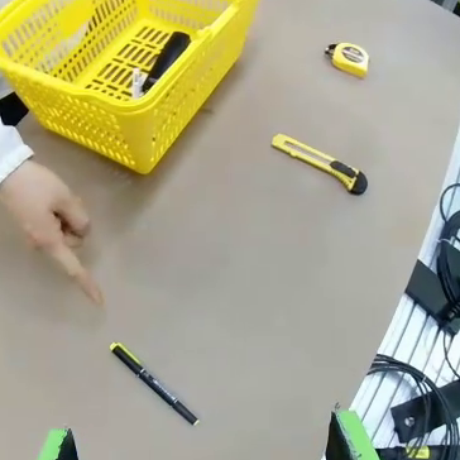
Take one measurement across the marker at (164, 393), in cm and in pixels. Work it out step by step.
Physical size: about 13.3 cm
Edge pixels: (112, 343), (196, 423)
Apparent size = sqrt((196 - 112)^2 + (423 - 343)^2) = 116 px
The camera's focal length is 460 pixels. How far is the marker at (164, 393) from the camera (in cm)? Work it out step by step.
Depth = focal length * physical size / apparent size = 460 * 13.3 / 116 = 52.7 cm
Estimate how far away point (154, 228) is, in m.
0.575
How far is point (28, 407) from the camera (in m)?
0.515
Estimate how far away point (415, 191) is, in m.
0.578
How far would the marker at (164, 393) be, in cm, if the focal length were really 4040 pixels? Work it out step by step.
Depth = focal length * physical size / apparent size = 4040 * 13.3 / 116 = 463.2 cm
